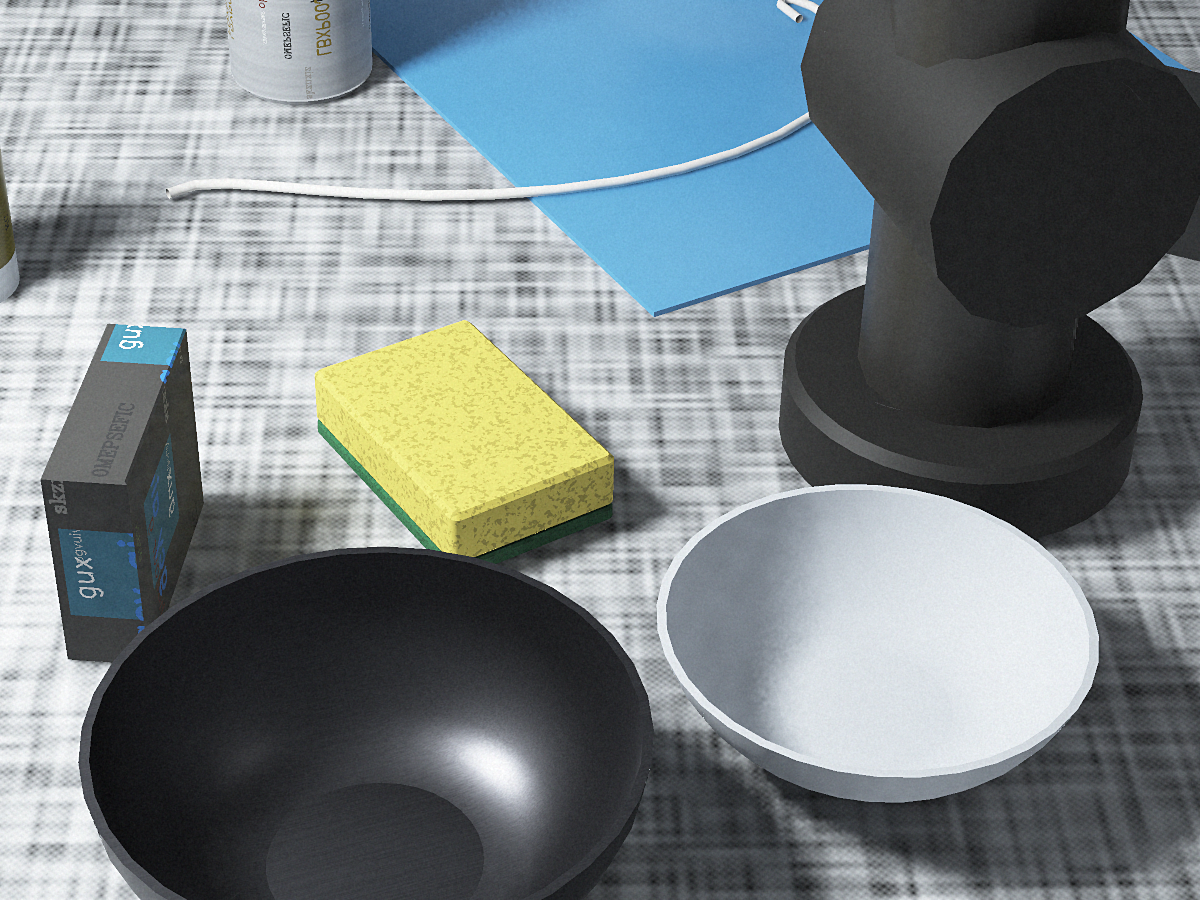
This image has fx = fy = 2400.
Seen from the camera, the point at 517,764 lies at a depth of 75.2 cm.
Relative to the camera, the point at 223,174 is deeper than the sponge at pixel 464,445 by 20.0 cm.
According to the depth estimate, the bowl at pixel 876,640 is 81.4 cm from the camera.
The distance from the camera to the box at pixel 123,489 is 75.7 cm.
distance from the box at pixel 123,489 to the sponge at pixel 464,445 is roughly 14.3 cm
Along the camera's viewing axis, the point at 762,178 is 105.9 cm out.
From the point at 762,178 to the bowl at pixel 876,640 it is 30.7 cm.
